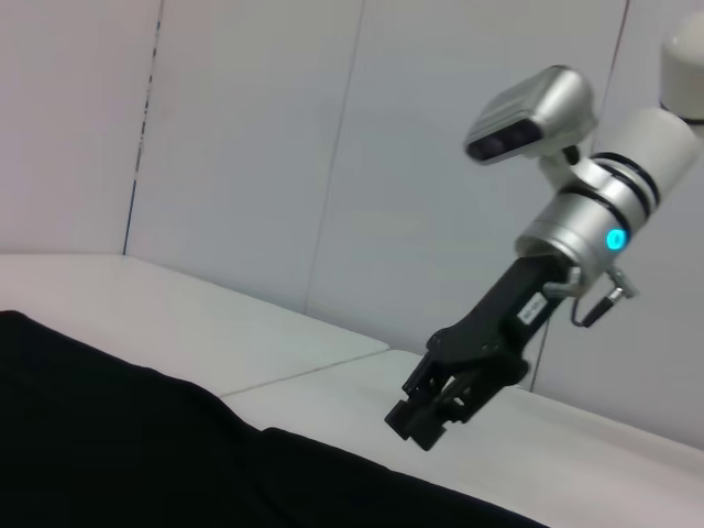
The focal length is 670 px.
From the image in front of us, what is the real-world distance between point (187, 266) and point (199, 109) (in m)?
0.256

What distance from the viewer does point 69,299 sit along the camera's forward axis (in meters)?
0.831

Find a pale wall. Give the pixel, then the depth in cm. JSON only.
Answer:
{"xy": [276, 144], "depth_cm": 102.4}

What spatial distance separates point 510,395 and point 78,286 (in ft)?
1.897

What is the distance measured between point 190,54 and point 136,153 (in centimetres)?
18.7

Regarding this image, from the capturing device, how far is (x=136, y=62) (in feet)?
3.539

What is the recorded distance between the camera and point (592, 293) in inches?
32.77

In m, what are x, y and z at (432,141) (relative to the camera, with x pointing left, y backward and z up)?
(-0.121, -0.915, 0.173)

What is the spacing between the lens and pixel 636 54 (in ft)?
2.611

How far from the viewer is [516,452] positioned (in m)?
0.643

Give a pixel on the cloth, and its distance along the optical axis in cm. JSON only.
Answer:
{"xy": [111, 441], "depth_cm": 48.2}

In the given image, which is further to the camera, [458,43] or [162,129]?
[162,129]

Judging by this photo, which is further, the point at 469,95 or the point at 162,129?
the point at 162,129

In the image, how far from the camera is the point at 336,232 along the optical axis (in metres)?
0.988

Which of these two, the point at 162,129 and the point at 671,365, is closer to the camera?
the point at 671,365

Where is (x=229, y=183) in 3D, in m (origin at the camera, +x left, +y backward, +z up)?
(0.183, -1.066, 0.135)

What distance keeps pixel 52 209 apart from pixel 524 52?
72.2 cm

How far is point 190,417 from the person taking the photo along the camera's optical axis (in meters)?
0.545

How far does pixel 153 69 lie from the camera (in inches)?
43.85
